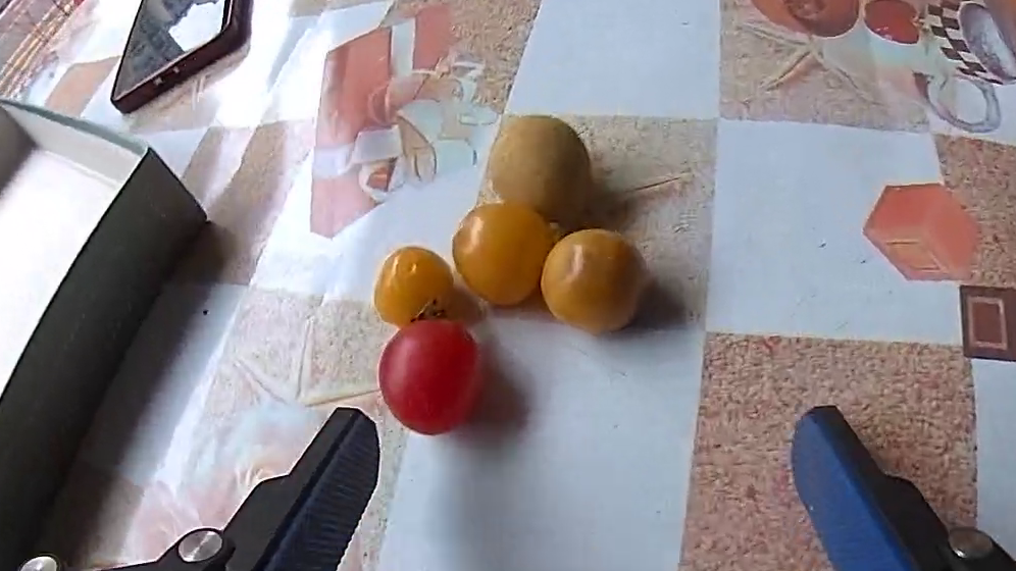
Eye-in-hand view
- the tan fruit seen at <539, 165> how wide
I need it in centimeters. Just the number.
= 2.5
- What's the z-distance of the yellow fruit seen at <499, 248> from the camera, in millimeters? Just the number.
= 138
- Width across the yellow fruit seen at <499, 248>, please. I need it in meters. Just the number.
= 0.021
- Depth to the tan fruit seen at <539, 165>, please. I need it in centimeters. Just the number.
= 14.4
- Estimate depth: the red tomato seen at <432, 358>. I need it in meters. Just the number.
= 0.124
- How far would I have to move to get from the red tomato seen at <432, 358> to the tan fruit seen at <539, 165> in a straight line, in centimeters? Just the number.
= 5.0
